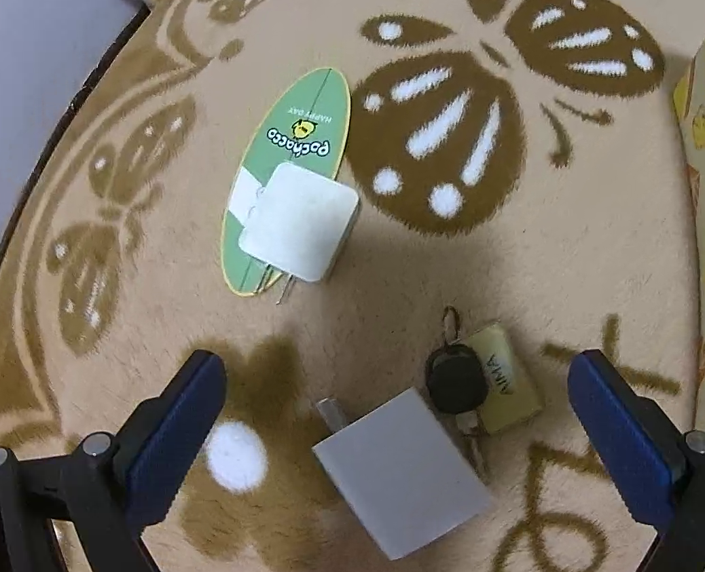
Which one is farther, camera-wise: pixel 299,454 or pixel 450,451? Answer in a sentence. It's pixel 299,454.
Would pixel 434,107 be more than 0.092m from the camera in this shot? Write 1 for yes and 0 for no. 1
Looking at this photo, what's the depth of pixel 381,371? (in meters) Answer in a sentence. The camera is 0.200m from pixel 381,371.
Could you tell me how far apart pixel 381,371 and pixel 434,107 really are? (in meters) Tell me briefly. 0.154m
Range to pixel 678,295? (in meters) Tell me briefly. About 0.171m.
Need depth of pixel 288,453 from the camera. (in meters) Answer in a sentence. It's roughly 0.195m from the lens.
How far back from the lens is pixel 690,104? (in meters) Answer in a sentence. It's 0.173m away.
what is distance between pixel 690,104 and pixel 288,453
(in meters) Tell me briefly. Somewhere around 0.302m.
